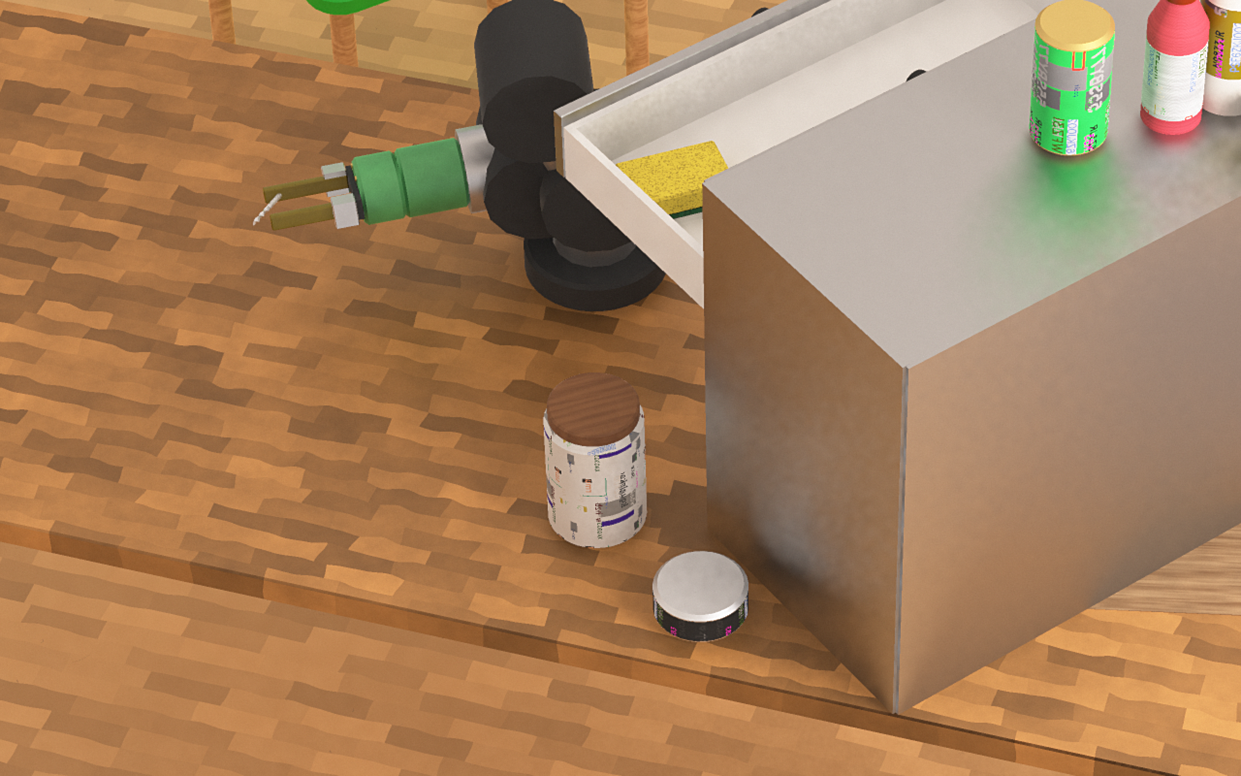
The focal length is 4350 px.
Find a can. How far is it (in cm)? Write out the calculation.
Position in the image: (1071, 77)
Edges: (1031, 75), (1110, 80)
Size in the image = √((1110 − 1031)² + (80 − 75)²) = 79 px
Real size ≈ 6.5 cm
Distance from the camera = focal length × real size ÷ size in the image = 4350 × 6.5 ÷ 79 = 357.9 cm
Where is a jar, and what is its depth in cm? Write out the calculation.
Position in the image: (595, 460)
Edges: (592, 372), (597, 547)
Size in the image = √((597 − 592)² + (547 − 372)²) = 175 px
Real size ≈ 16.1 cm
Distance from the camera = focal length × real size ÷ size in the image = 4350 × 16.1 ÷ 175 = 400.2 cm
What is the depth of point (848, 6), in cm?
398.5
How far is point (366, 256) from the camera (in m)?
4.211
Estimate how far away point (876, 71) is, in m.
3.993
